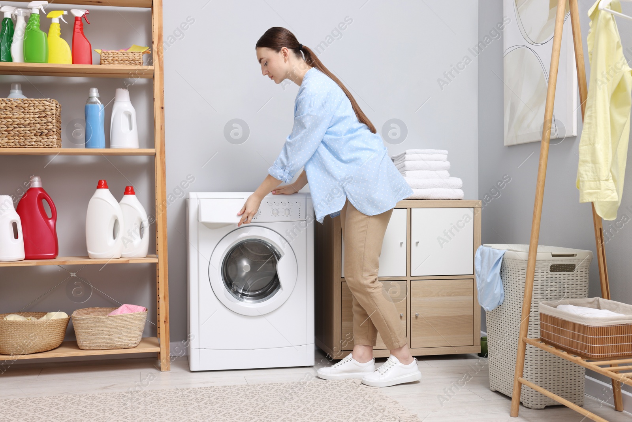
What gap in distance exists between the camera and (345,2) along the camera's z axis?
2.76 metres

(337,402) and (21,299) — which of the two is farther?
(21,299)

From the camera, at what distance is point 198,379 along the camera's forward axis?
2143mm

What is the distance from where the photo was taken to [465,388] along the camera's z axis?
6.68 ft

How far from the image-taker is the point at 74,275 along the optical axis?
2.47 metres

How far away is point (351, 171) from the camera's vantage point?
6.67 feet

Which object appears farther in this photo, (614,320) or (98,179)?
(98,179)

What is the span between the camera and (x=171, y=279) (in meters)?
2.58

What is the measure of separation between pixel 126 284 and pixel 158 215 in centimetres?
50

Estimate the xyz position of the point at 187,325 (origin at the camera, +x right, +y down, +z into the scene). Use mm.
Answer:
(-628, 556, 2604)

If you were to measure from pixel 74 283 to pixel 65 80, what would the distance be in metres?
0.93

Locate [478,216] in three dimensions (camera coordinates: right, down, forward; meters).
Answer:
(0.74, 0.03, 2.44)

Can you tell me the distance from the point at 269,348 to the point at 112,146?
3.59 feet

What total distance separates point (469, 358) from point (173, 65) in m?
1.97

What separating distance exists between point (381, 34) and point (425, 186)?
902mm

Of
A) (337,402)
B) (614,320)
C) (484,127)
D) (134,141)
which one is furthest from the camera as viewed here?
(484,127)

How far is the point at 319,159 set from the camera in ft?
6.75

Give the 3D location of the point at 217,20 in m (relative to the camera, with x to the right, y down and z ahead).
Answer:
(-0.48, -0.93, 2.61)

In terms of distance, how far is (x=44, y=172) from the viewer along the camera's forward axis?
2.45 m

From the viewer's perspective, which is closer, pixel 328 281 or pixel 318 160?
pixel 318 160

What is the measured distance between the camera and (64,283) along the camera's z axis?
2.46 m

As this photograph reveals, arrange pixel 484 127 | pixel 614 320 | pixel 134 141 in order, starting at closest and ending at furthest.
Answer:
pixel 614 320
pixel 134 141
pixel 484 127

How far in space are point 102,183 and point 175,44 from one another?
2.56 feet
